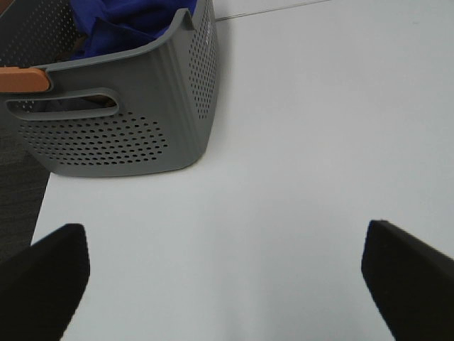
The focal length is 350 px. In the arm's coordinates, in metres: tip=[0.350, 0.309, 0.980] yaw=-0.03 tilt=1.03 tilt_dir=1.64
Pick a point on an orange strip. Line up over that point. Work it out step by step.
Orange strip: pixel (25, 79)
Spot straight below the gripper: below the picture
Gap right in the picture ≈ -0.194 m
Gap up in the picture ≈ 0.201 m
Picture right, in the arm's axes = (cos(yaw), sin(yaw)) = (cos(-0.03), sin(-0.03)) = (1.000, -0.030)
Picture up, in the arm's axes = (-sin(yaw), cos(yaw)) = (0.030, 1.000)
Move = gap right × picture right + gap up × picture up = -0.194 × (1.000, -0.030) + 0.201 × (0.030, 1.000) = (-0.188, 0.207) m
New position = tip + move = (0.350, 0.309) + (-0.188, 0.207) = (0.162, 0.516) m
Length of the move = √((-0.188)² + 0.207²) = 0.280 m
Lined up already (within 0.02 m)? 0.280 ≥ 0.02, so no
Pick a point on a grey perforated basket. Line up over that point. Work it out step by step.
Grey perforated basket: pixel (135, 121)
Spot straight below the gripper: below the picture
Gap right in the picture ≈ -0.118 m
Gap up in the picture ≈ 0.213 m
Picture right, in the arm's axes = (cos(yaw), sin(yaw)) = (cos(-0.03), sin(-0.03)) = (1.000, -0.030)
Picture up, in the arm's axes = (-sin(yaw), cos(yaw)) = (0.030, 1.000)
Move = gap right × picture right + gap up × picture up = -0.118 × (1.000, -0.030) + 0.213 × (0.030, 1.000) = (-0.112, 0.217) m
New position = tip + move = (0.350, 0.309) + (-0.112, 0.217) = (0.238, 0.526) m
Length of the move = √((-0.112)² + 0.217²) = 0.244 m
Lined up already (within 0.02 m)? 0.244 ≥ 0.02, so no
